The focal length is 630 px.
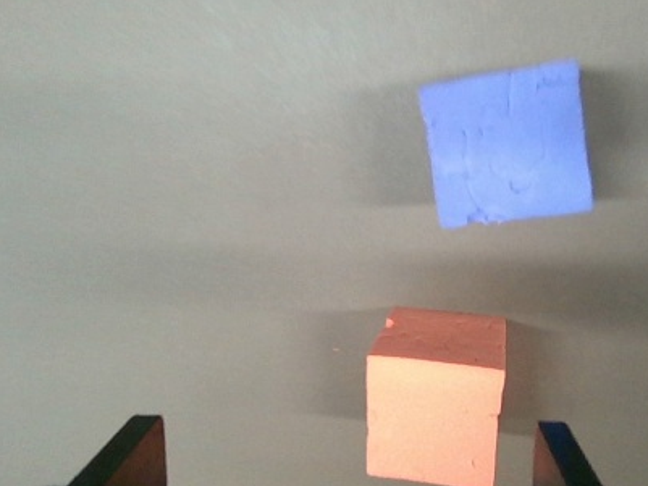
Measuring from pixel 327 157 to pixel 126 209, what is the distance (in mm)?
120

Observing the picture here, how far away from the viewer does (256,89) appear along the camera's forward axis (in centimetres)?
32.1

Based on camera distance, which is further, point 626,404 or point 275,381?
point 275,381

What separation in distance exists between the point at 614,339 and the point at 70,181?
1.001 ft

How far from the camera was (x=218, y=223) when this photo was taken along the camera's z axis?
34.6cm

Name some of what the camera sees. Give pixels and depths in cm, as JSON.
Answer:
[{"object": "orange block", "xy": [433, 401], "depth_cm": 27.2}, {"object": "purple cube", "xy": [506, 144], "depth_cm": 23.9}]

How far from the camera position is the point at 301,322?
1.142ft

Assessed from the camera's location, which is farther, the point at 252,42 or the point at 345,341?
the point at 345,341

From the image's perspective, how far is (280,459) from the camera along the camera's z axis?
1.227 ft

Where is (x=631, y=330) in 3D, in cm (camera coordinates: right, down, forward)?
(15.3, 4.4, 30.0)

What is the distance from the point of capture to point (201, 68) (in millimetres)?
326

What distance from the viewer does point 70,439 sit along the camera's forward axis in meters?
0.41

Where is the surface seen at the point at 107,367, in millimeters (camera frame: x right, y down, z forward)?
(-128, 74, 390)

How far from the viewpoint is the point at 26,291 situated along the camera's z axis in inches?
15.40

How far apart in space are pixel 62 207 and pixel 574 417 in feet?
1.00

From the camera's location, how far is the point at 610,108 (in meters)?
0.28

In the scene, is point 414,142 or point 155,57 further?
point 155,57

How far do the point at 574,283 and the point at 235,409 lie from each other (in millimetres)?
204
